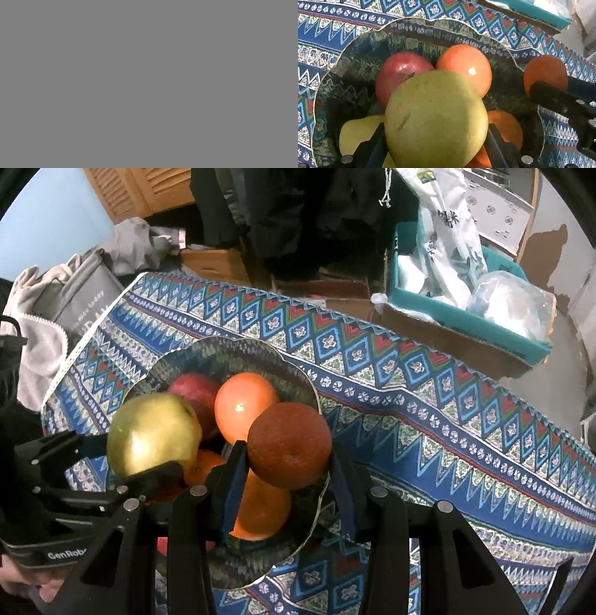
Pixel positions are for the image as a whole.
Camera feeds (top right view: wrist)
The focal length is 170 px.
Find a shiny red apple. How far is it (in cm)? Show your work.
Position in the image: (401, 71)
Opposite edges: (375, 93), (420, 56)
Span in the image = √((420 - 375)² + (93 - 56)²) = 58 px
Real span ≈ 5.6 cm
Distance = focal length · real span / span in the image = 170 · 5.6 / 58 = 16.4 cm
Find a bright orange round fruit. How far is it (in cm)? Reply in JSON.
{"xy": [464, 68], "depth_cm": 16.7}
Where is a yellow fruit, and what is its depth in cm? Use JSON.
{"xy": [360, 135], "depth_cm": 12.7}
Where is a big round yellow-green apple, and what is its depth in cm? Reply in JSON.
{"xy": [435, 124], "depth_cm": 8.4}
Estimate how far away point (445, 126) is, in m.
0.084
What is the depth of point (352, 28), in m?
0.216
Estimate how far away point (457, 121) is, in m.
0.086
